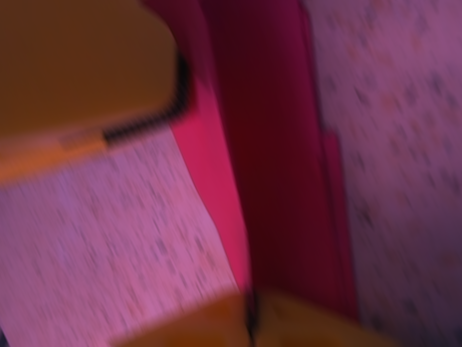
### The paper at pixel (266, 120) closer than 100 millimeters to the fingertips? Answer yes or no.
Yes.

